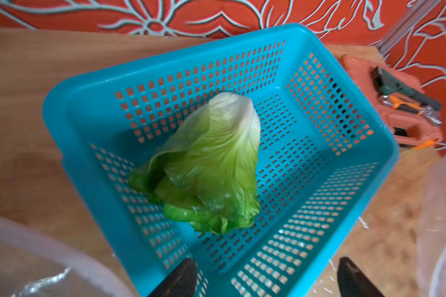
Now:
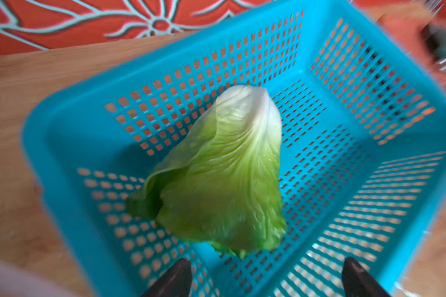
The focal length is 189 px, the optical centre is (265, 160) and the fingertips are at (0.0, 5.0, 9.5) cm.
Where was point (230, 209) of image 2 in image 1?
[219, 188]
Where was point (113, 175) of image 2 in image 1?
[112, 154]
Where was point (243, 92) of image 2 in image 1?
[231, 98]
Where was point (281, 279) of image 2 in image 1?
[251, 257]
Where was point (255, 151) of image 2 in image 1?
[240, 146]
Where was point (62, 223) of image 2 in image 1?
[81, 184]
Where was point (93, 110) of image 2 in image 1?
[103, 96]
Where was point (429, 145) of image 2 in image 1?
[368, 157]
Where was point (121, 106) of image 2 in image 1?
[127, 95]
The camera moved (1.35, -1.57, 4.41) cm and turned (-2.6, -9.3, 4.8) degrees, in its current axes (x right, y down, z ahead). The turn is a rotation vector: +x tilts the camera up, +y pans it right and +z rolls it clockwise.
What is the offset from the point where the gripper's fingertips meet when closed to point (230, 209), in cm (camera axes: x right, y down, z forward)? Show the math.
Same point in image 1: (219, 188)
Lens distortion: small
With the camera's turn undone = (219, 188) rotated by (2.6, 9.3, -4.8) degrees = (253, 181)
Disparity in y = 181 - 209 = -28 px
Pixels from centre = 181 - 160 = 21 px
Depth = (focal length · move down - pixels from centre · move ahead) / disparity = (189 · (-1.57) - 21 · 4.41) / (-28) = (-296.73 - 92.61) / (-28) = -389.34 / (-28) = 13.9 cm
Right of the camera ≈ -2.6 cm
Down from the camera ≈ 3.4 cm
Offset = (right, down, depth) - fingertips = (-2.6, 3.4, 13.9) - (0.0, 5.0, 9.5) = (-2.6, -1.6, 4.4) cm
Between the fingers? no
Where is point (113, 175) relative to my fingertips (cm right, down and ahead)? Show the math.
Same point in image 1: (112, 154)
Lens distortion: small
With the camera's turn undone = (112, 154) rotated by (2.6, 9.3, -4.8) degrees = (157, 157)
Disparity in x = 157 - 113 = 44 px
Pixels from centre = 157 - 265 = -108 px
Depth = (focal length · move right - pixels from centre · move ahead) / disparity = (189 · 1.35 - (-108) · 4.41) / 44 = (255.15 - (-476.28)) / 44 = 731.43 / 44 = 16.6 cm
Right of the camera ≈ -13.5 cm
Down from the camera ≈ 1.3 cm
Offset = (right, down, depth) - fingertips = (-13.5, 1.3, 16.6) - (0.0, 5.0, 9.5) = (-13.5, -3.7, 7.1) cm
Between the fingers? no
